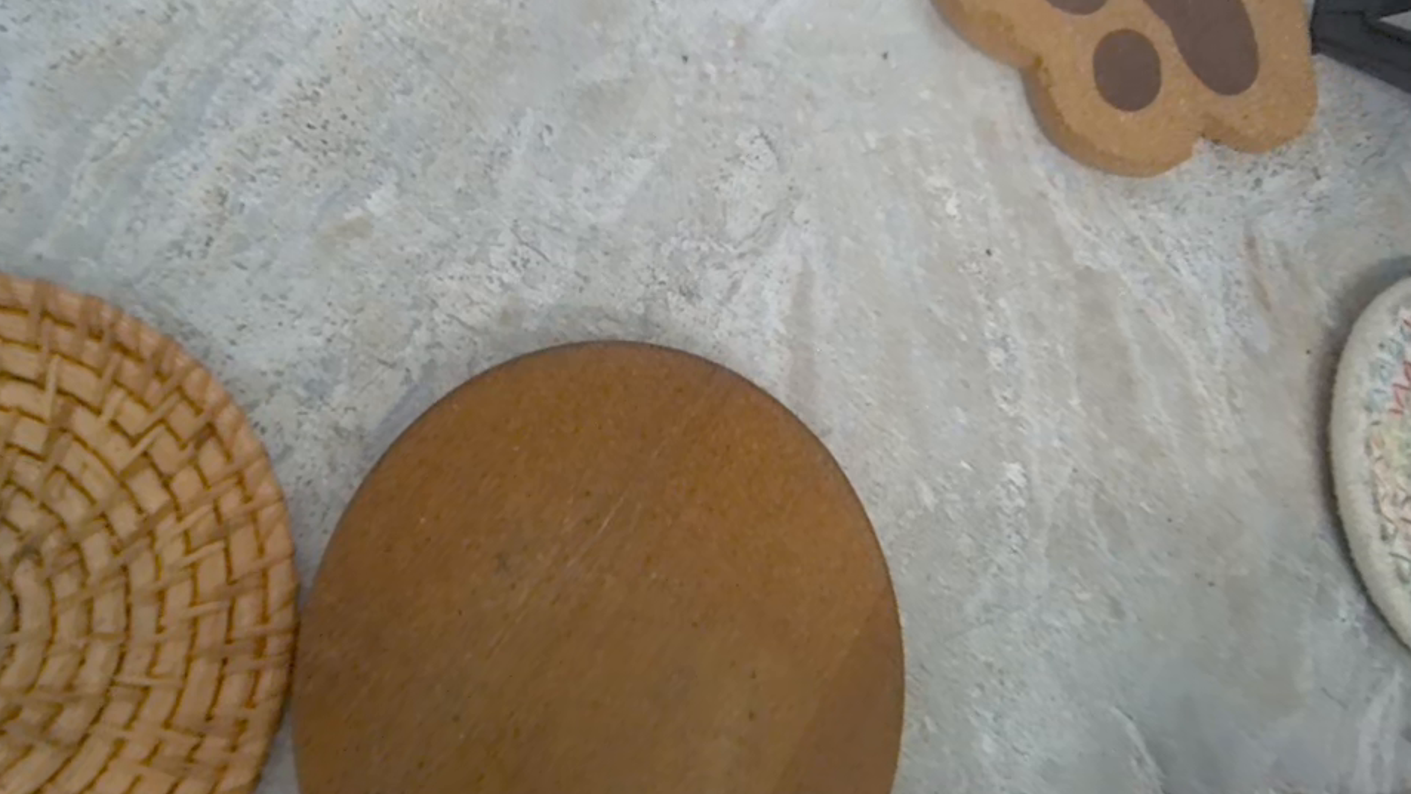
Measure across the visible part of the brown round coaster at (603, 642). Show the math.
Physical span ≈ 10.7 cm
Opposite edges: (298, 765), (896, 613)
Span in the image = √((896 - 298)² + (765 - 613)²) = 617 px
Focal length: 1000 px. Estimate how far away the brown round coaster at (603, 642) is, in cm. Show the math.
Depth = focal length · physical span / span in the image = 1000 · 10.7 / 617 = 17.3 cm
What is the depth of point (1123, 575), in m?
0.223
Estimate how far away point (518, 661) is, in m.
0.168
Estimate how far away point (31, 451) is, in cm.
15.8
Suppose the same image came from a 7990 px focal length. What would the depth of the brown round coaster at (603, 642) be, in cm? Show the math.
Depth = focal length · physical span / span in the image = 7990 · 10.7 / 617 = 138.6 cm
